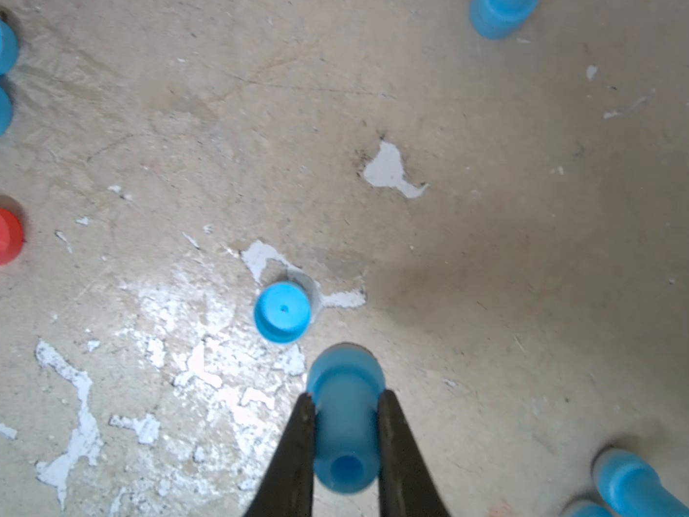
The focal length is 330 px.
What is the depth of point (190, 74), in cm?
15.4
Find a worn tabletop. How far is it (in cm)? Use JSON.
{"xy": [584, 236], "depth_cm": 16.4}
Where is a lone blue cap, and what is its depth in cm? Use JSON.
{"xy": [282, 313], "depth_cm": 15.6}
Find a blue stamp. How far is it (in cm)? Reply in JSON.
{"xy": [345, 373], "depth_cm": 10.1}
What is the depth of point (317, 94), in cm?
15.7
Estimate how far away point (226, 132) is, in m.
0.155
